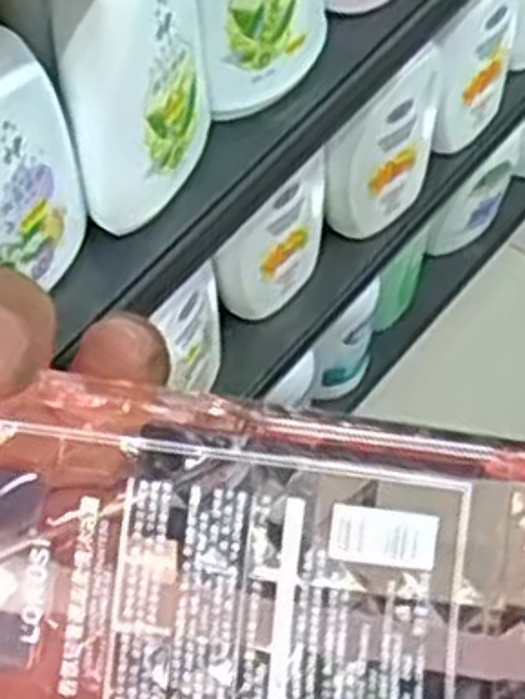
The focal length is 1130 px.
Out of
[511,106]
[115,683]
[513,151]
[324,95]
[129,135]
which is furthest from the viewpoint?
[513,151]

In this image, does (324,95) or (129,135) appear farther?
(324,95)

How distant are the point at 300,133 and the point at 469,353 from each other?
3.460 ft

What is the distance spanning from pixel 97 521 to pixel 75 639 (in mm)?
20

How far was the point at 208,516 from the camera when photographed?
0.649ft

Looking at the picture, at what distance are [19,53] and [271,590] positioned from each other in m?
0.422

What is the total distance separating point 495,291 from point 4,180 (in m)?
1.285

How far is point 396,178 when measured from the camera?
1.093m

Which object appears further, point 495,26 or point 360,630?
point 495,26

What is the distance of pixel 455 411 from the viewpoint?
1.797 m

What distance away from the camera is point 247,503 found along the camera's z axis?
20.0 cm

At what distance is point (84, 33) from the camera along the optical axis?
583 mm

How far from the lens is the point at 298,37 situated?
735mm

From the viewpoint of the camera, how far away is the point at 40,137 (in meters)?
0.590

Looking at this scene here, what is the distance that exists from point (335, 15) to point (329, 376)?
69.5 centimetres

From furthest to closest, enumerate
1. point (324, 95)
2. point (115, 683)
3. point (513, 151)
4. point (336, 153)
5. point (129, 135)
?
point (513, 151) → point (336, 153) → point (324, 95) → point (129, 135) → point (115, 683)

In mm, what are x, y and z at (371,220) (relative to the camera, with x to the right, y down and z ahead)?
(104, -123, 1111)

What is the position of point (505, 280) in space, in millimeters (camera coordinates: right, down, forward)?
(367, -103, 1767)

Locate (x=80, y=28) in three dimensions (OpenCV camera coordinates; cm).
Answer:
(-9.3, -16.3, 57.9)

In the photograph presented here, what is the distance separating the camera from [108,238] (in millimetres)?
700

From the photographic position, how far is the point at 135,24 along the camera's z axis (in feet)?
1.931

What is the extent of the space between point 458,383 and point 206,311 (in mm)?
918

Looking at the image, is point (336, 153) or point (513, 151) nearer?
point (336, 153)
